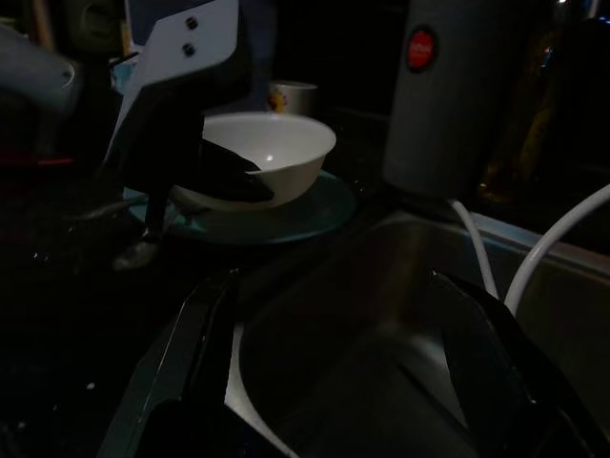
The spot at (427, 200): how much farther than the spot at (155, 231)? 202 mm
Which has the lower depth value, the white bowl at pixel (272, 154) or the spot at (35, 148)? The spot at (35, 148)
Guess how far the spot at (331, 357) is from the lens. 436 mm
